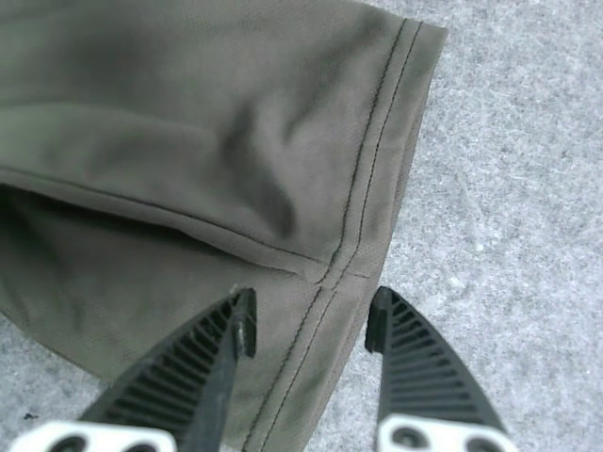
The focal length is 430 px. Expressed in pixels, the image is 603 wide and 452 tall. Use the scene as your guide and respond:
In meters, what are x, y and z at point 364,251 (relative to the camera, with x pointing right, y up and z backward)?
(0.025, -0.011, -0.157)

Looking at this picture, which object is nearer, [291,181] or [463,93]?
[291,181]

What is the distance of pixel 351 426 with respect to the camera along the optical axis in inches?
6.64

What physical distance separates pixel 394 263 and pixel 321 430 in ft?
0.236

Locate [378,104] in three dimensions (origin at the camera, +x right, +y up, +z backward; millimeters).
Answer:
(32, 45, -164)

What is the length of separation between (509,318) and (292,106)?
0.122 m

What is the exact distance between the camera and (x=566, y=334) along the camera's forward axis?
0.176m

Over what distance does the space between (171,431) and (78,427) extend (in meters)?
0.016

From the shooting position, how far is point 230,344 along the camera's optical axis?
0.107 meters

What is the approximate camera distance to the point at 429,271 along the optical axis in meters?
0.176

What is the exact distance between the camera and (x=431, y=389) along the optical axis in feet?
0.284

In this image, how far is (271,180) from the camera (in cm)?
15.5

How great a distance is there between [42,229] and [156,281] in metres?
0.046

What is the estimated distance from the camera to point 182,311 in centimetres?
15.4

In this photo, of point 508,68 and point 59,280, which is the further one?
point 508,68

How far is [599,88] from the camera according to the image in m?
0.189

